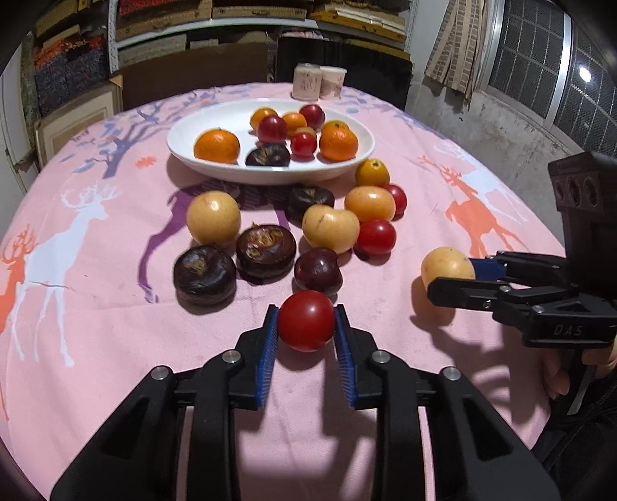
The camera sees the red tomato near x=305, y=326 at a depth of 4.2in.
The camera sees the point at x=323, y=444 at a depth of 3.7in.
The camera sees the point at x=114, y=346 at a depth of 4.2in.
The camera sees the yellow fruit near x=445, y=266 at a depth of 5.2in.
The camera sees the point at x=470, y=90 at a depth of 35.8in.
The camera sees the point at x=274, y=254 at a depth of 5.9in.
